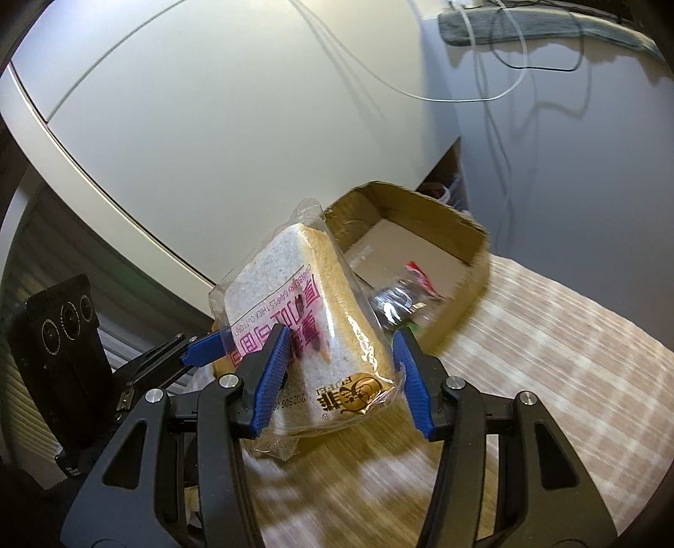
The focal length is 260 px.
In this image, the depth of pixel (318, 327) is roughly 4 in.
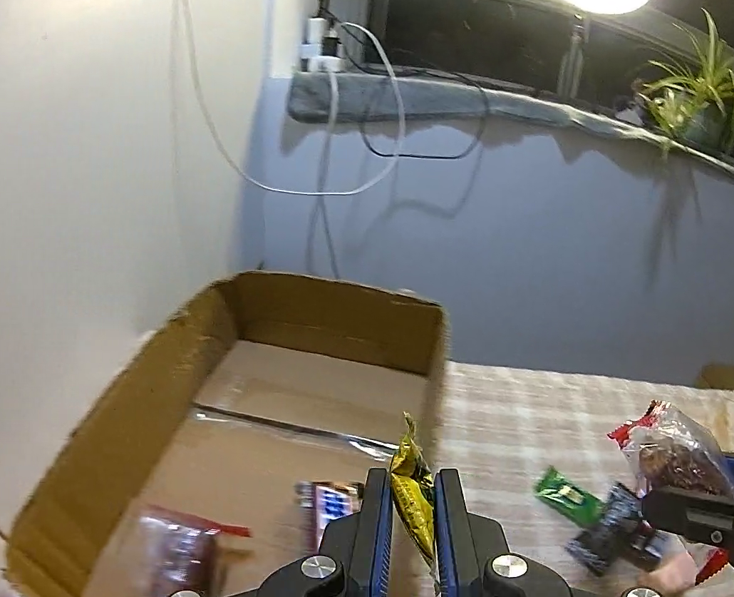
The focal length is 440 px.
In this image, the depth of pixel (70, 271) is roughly 11 in.
